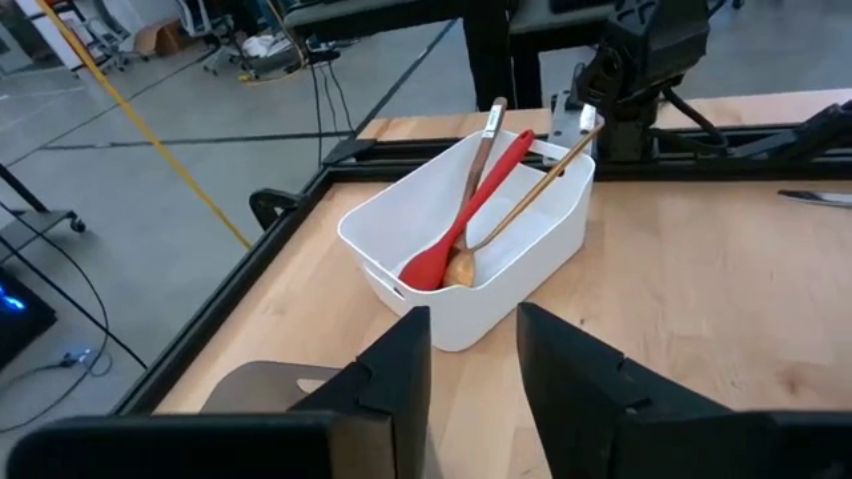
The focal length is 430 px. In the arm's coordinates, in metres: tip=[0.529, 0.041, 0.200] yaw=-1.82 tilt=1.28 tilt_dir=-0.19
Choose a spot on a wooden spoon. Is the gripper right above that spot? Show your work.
Wooden spoon: pixel (461, 269)
Where the gripper would land: below the image
Error right in the image: about -0.016 m
Error up in the image: about 0.197 m
Image right, in the arm's axes = (cos(yaw), sin(yaw)) = (cos(-1.82), sin(-1.82)) = (-0.247, -0.969)
Image up, in the arm's axes = (-sin(yaw), cos(yaw)) = (0.969, -0.247)
Move = error right * image right + error up * image up = -0.016 * (-0.247, -0.969) + 0.197 * (0.969, -0.247) = (0.195, -0.033) m
New position = tip + move = (0.529, 0.041) + (0.195, -0.033) = (0.724, 0.008) m
Length of the move = sqrt(0.195^2 + (-0.033)^2) = 0.198 m
Lined up (within 0.02 m)? 0.198 >= 0.02, so no
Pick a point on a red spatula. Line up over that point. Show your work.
Red spatula: pixel (469, 214)
Where the gripper would land: below the image
Error right in the image: about -0.003 m
Error up in the image: about 0.238 m
Image right, in the arm's axes = (cos(yaw), sin(yaw)) = (cos(-1.82), sin(-1.82)) = (-0.247, -0.969)
Image up, in the arm's axes = (-sin(yaw), cos(yaw)) = (0.969, -0.247)
Move = error right * image right + error up * image up = -0.003 * (-0.247, -0.969) + 0.238 * (0.969, -0.247) = (0.231, -0.056) m
New position = tip + move = (0.529, 0.041) + (0.231, -0.056) = (0.760, -0.015) m
Length of the move = sqrt(0.231^2 + (-0.056)^2) = 0.238 m
Already lined up (within 0.02 m)? 0.238 >= 0.02, so no
